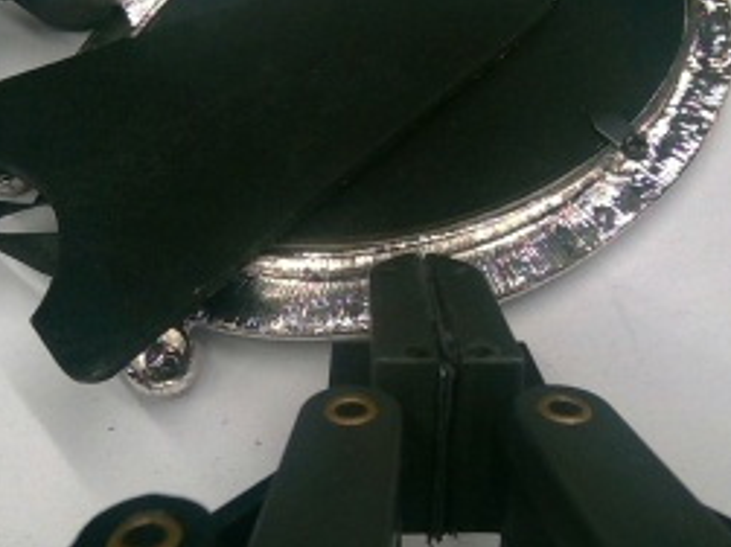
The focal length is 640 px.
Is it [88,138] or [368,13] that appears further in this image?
[368,13]

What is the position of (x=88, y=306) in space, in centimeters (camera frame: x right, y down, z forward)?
(-4.2, 0.5, 9.7)

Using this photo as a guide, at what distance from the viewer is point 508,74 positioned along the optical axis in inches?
5.43

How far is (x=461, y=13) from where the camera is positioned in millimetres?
142

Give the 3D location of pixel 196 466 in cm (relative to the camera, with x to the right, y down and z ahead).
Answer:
(-2.7, 3.1, 10.2)

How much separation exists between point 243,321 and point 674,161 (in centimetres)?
9.4

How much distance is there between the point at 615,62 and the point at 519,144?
3.5 centimetres

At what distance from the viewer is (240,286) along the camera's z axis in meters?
0.112

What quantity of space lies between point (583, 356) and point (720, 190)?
0.177ft

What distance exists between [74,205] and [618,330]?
0.327 feet

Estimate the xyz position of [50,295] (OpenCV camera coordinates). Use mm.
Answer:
(-49, 3, 98)

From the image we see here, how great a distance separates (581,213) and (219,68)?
0.078 metres

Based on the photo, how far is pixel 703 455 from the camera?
106mm

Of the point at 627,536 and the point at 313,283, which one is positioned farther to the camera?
the point at 313,283

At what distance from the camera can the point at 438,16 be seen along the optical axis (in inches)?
5.54

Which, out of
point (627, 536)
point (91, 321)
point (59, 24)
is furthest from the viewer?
point (59, 24)

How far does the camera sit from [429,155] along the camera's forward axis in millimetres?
126

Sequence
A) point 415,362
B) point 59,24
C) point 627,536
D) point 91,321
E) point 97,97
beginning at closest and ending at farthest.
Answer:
point 627,536, point 415,362, point 91,321, point 97,97, point 59,24

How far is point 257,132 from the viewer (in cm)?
12.0

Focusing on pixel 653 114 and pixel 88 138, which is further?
pixel 653 114

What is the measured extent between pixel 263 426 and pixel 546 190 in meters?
0.069

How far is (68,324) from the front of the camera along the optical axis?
0.095 meters

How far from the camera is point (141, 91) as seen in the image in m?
0.123
